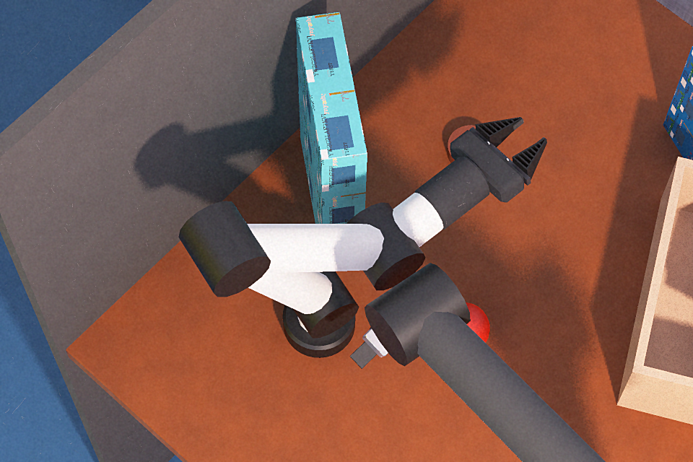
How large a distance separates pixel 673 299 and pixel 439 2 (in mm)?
539

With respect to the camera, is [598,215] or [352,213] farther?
[598,215]

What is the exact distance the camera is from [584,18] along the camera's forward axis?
2.324 metres

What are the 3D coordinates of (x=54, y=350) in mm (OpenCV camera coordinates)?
(-372, 152, 2109)

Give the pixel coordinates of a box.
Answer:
(330, 120)

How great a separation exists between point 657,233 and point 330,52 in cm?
49.4

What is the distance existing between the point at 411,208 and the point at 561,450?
0.409m

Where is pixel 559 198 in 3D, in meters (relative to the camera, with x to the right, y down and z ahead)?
(0.284, -0.044, 2.204)

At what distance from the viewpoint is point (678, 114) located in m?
2.189

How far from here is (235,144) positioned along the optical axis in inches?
82.98

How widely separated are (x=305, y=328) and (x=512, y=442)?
0.495 m

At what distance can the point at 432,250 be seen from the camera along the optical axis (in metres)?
2.170

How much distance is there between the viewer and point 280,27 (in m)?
1.981

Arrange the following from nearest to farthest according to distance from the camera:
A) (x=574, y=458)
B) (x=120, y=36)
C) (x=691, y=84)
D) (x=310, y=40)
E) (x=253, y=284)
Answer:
(x=574, y=458) → (x=120, y=36) → (x=253, y=284) → (x=310, y=40) → (x=691, y=84)

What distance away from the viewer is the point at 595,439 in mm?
2061

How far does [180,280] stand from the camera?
2.150 meters

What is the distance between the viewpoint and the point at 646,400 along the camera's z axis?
2.040m

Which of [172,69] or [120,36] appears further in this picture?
[172,69]
